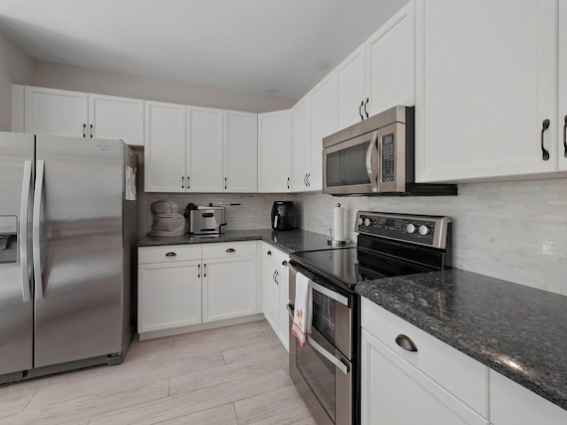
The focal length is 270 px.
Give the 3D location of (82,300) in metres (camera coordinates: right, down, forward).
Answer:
(-1.51, 0.66, 2.01)

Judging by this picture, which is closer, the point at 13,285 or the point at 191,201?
the point at 13,285

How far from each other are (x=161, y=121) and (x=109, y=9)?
0.96 m

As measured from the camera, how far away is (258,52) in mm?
2448

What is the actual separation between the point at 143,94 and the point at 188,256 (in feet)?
6.18

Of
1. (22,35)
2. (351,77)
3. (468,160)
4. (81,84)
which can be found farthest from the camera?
(81,84)

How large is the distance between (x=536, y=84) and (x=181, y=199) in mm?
3001

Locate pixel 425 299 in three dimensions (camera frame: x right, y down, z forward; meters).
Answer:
(0.52, 0.32, 0.97)

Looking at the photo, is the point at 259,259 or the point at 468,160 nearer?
the point at 468,160

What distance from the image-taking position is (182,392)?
1.81 m

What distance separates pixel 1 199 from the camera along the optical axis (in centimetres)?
182

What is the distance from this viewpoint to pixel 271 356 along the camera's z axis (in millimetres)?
2195

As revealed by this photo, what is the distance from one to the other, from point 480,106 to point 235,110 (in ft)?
8.69

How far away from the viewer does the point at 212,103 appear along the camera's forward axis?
3.21 meters

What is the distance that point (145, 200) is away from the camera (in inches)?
116

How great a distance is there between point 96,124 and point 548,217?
3.30 meters

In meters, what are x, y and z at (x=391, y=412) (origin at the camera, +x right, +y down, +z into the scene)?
(0.40, 0.74, 0.97)

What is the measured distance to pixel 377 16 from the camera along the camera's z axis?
1982mm

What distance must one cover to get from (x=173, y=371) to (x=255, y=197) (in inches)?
78.6

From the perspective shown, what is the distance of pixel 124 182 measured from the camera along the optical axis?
2141 millimetres

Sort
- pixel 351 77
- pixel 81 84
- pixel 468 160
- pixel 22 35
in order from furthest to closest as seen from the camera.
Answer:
pixel 81 84, pixel 22 35, pixel 351 77, pixel 468 160

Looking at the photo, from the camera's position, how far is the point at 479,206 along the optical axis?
4.23 ft

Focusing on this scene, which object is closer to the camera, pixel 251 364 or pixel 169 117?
pixel 251 364
